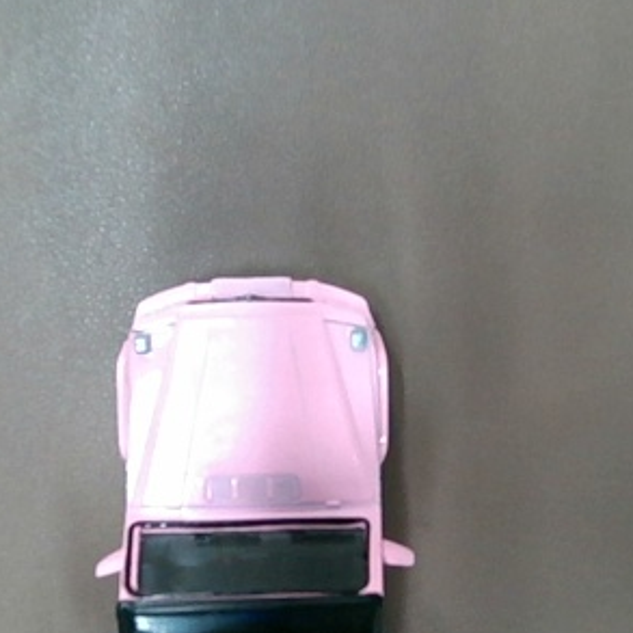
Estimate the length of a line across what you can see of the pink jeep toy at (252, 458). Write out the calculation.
Real span: about 5.6 cm
Endpoints: (249, 280), (255, 595)
Span in the image = sqrt((255 - 249)^2 + (595 - 280)^2) = 315 px
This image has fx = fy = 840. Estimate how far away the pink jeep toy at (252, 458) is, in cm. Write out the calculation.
Distance from the camera = focal length * real span / span in the image = 840 * 5.6 / 315 = 14.9 cm
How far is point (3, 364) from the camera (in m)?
0.17
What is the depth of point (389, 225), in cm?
17.1
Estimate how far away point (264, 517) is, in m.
0.14
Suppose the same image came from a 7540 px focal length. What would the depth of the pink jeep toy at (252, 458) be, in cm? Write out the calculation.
Distance from the camera = focal length * real span / span in the image = 7540 * 5.6 / 315 = 134.0 cm
